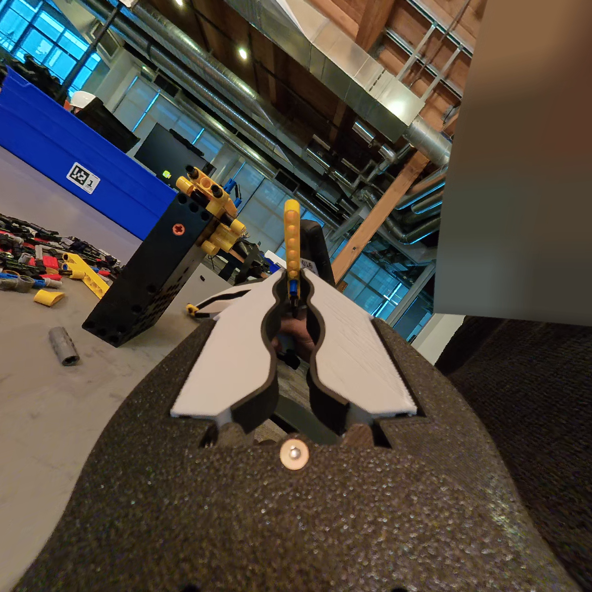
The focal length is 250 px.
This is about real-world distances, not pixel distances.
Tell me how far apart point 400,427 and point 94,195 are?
529mm

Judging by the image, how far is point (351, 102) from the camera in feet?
8.07

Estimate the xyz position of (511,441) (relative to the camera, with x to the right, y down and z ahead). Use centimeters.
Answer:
(14.2, 9.6, 16.4)

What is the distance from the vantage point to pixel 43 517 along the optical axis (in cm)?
7.4

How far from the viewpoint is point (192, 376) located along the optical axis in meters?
0.07

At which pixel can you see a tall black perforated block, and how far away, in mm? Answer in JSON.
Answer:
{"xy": [150, 275], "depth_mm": 154}

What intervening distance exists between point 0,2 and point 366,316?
28.544 ft

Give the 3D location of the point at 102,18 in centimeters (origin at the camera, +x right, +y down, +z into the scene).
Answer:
(-344.8, -493.7, 442.6)

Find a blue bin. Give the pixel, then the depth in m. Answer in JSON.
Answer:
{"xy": [64, 150], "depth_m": 0.382}

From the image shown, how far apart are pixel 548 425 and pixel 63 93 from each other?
287.4 cm

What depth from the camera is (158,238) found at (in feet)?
0.50

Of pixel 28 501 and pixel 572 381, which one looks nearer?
pixel 28 501

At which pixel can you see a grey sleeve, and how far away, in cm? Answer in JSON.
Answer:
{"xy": [63, 346], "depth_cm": 12.5}

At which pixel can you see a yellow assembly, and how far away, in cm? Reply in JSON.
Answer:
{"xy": [224, 237], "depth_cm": 18.0}

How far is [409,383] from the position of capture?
0.07 m

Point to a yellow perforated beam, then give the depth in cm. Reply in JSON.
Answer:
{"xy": [292, 238], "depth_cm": 12.7}

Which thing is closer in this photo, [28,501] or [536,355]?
[28,501]

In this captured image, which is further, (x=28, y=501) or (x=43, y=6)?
(x=43, y=6)

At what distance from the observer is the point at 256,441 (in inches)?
7.71

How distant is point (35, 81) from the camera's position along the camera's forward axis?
1678mm

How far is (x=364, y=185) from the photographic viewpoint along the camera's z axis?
4.39 metres

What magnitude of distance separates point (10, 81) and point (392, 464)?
0.63 metres
